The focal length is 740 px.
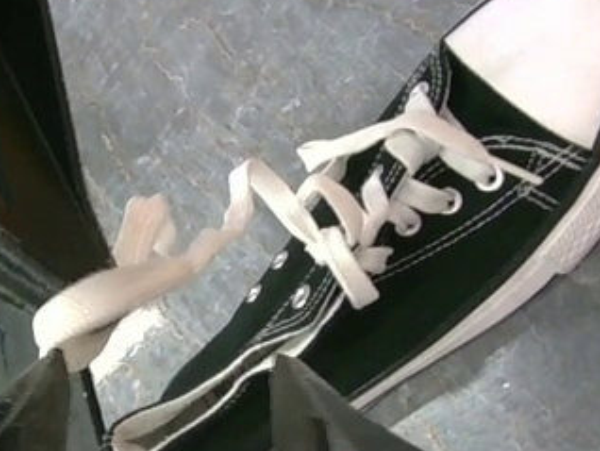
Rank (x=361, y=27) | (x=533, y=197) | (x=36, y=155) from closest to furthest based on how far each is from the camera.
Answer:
1. (x=36, y=155)
2. (x=533, y=197)
3. (x=361, y=27)

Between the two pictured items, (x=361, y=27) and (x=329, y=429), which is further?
(x=361, y=27)

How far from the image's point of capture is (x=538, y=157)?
255mm

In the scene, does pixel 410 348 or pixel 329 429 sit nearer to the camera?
pixel 329 429

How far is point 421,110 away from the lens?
26.9 centimetres

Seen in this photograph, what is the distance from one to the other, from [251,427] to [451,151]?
126 millimetres

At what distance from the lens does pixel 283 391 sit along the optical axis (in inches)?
5.22

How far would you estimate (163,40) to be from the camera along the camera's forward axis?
1.447 feet

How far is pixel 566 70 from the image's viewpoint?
25.4 cm

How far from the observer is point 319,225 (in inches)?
10.59

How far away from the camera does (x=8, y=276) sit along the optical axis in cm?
14.2

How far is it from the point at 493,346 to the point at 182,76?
0.23 meters

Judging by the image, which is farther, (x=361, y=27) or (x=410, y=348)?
(x=361, y=27)

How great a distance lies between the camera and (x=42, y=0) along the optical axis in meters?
0.16

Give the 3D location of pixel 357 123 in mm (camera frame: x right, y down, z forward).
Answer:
(25, -45, 345)

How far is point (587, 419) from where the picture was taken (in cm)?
26.0

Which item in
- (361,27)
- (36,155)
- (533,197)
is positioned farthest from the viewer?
(361,27)

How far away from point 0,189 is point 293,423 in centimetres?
7.3

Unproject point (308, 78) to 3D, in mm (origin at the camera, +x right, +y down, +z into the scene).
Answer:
(3, -71, 369)

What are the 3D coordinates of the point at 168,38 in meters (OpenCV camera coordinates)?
(-0.078, -0.110, 0.437)

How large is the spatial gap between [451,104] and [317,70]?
0.11 metres

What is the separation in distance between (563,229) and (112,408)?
0.812ft

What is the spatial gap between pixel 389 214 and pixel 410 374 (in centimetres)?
6.6
